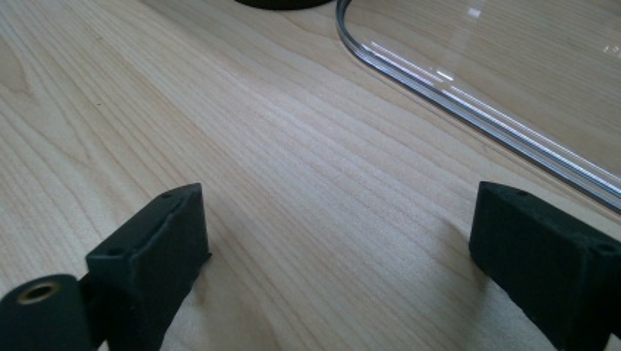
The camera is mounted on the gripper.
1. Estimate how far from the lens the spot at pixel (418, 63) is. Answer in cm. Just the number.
13.8
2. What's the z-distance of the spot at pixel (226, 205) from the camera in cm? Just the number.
10.6
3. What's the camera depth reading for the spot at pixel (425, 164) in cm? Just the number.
11.3
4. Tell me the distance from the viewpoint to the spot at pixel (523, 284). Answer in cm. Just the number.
7.0
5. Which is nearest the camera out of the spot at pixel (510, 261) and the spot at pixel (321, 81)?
spot at pixel (510, 261)
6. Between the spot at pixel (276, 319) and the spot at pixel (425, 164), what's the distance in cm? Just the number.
7.2
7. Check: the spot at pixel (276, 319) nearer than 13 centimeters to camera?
yep
